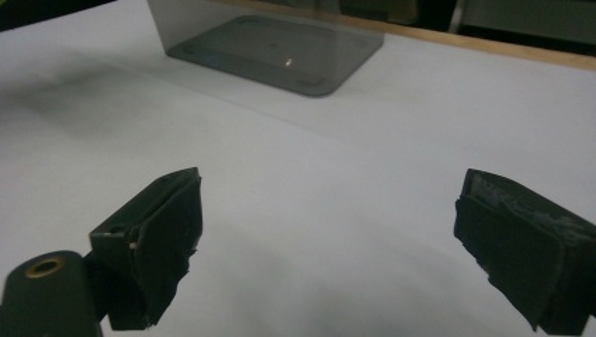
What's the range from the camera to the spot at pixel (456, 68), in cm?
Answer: 31.9
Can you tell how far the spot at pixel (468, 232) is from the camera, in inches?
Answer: 3.4
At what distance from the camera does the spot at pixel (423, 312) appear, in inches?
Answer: 5.6
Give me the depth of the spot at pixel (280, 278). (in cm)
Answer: 15.6
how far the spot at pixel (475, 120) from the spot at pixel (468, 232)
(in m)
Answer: 0.200
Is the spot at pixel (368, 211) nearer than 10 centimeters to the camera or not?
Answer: nope
